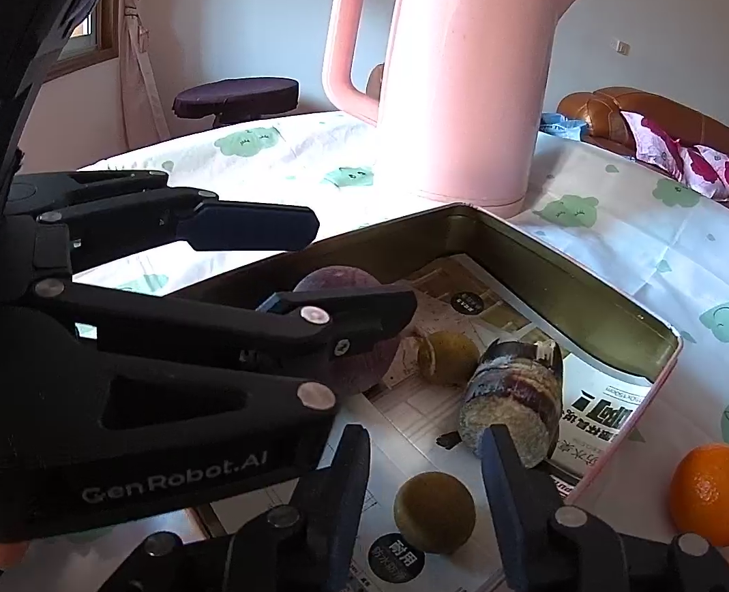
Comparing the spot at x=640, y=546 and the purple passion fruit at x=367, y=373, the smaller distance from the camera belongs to the spot at x=640, y=546.
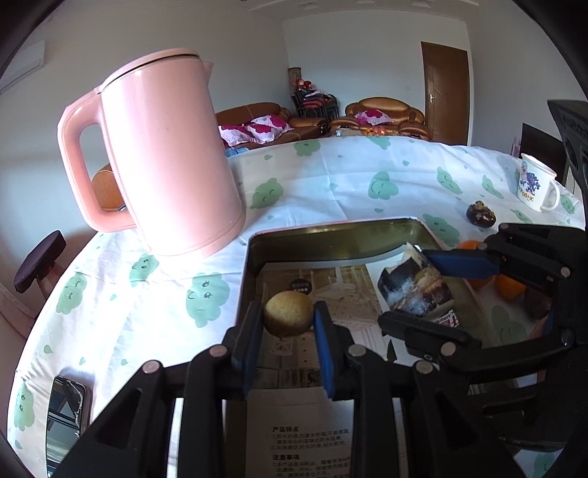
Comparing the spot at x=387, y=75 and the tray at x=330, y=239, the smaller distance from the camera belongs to the tray at x=330, y=239.
